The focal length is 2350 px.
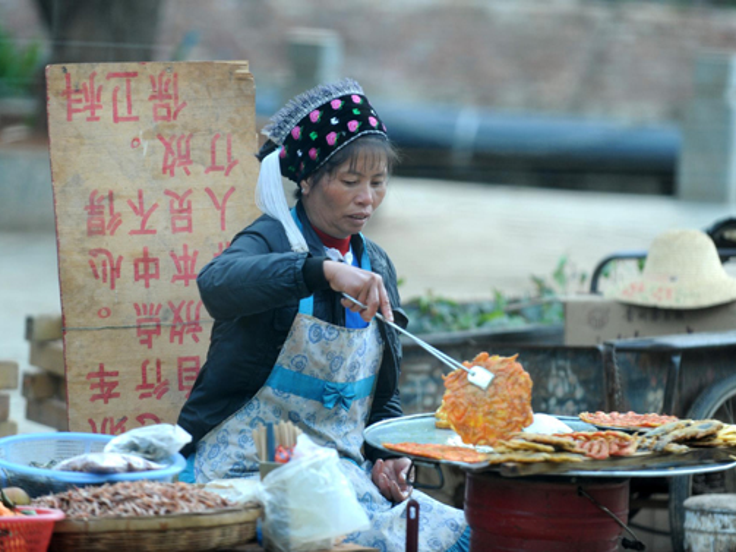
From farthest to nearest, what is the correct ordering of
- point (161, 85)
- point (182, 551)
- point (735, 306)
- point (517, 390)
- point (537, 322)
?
1. point (537, 322)
2. point (735, 306)
3. point (161, 85)
4. point (517, 390)
5. point (182, 551)

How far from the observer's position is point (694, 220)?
26.5 meters

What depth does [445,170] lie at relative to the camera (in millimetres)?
34745

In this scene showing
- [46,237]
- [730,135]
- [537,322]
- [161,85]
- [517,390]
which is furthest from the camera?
[730,135]

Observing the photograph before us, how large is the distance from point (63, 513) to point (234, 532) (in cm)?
39

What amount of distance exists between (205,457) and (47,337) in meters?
4.14

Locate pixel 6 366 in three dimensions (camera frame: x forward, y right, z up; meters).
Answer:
(9.12, -1.40, -0.35)

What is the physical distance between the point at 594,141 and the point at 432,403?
946 inches

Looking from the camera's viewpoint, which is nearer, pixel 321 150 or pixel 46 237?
pixel 321 150

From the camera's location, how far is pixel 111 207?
7336 millimetres

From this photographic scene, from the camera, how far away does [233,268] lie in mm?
5756

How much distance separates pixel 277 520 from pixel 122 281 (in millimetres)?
2369

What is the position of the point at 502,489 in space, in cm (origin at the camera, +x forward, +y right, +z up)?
(560, 32, -51)

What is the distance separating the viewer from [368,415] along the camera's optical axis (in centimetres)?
672

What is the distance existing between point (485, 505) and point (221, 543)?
0.92 meters

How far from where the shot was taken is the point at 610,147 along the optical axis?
108 ft

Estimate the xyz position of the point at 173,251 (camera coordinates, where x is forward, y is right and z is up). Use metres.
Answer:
(7.50, -0.62, 0.08)

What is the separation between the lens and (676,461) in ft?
17.6

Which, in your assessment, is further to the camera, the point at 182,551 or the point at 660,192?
the point at 660,192

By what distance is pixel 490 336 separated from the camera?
34.0 feet

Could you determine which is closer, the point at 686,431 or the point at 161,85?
the point at 686,431

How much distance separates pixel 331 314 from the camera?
629 centimetres

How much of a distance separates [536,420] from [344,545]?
88 centimetres
